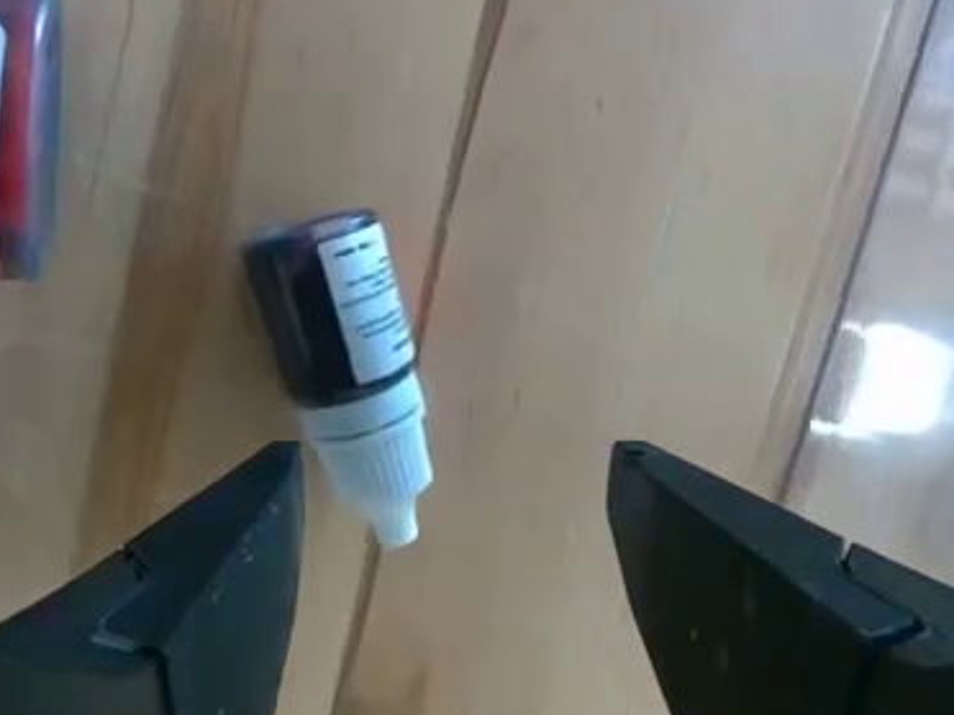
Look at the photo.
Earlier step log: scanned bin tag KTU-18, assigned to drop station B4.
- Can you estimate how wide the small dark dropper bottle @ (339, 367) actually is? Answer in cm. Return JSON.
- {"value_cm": 1.8}
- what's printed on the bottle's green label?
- label is white, small dark text
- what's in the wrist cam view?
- A small dark bottle with a white cap lies on a wooden surface between two black gripper fingers, with part of a red object at the left edge.
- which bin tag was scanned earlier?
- The scanned bin tag was KTU-18.
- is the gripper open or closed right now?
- open
